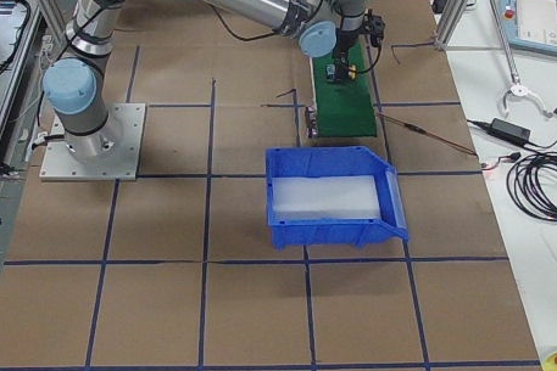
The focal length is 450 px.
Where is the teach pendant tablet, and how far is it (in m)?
(538, 22), 1.527 m
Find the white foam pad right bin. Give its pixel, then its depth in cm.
(295, 197), 111.4 cm
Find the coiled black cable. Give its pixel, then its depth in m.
(523, 181), 1.245 m
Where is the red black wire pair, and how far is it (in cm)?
(417, 130), 124.5 cm
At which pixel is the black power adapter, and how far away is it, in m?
(503, 128), 1.327 m
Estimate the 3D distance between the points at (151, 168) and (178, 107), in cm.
21.7
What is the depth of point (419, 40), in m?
1.418
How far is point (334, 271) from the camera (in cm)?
104.9
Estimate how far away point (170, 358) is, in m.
0.957
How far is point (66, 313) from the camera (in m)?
1.006
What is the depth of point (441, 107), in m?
1.288
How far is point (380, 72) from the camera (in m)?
1.358
